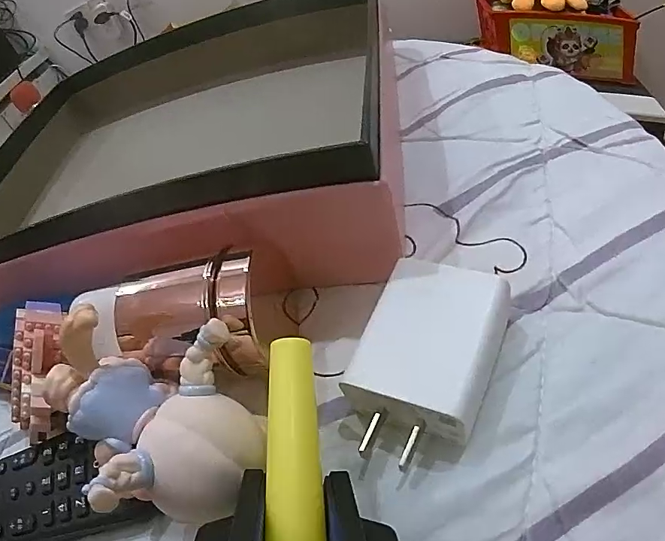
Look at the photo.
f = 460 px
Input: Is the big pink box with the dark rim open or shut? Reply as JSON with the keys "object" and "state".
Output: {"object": "pink box", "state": "open"}
Input: Check if the black remote near [39, 509] is closer to camera than the doll near [182, 449]. Format: JSON
Output: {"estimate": false}
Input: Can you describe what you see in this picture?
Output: A yellow object sits at the gripper in front of a pink box with a dark rim, with a white plug-in charger, a shiny rose-gold cylinder, a doll-like figurine and a black remote lying on a white quilted cloth with purple stripes.
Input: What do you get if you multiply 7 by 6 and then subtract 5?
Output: You get 37, because 7 times 6 is 42 and 42 minus 5 is 37.
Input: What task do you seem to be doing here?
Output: I seem to be handling a yellow tube-like object near an open box and some small items on a bed-like surface.
Input: What's the as-the-crow-flies distance from the yellow tube near [294, 427] to the black remote near [39, 509]? Give it in centimeters. Format: JSON
Output: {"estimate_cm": 11}
Input: The white charger near [430, 359] from the doll near [182, 449], distance? Give it in centimeters. Format: JSON
Output: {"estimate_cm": 7}
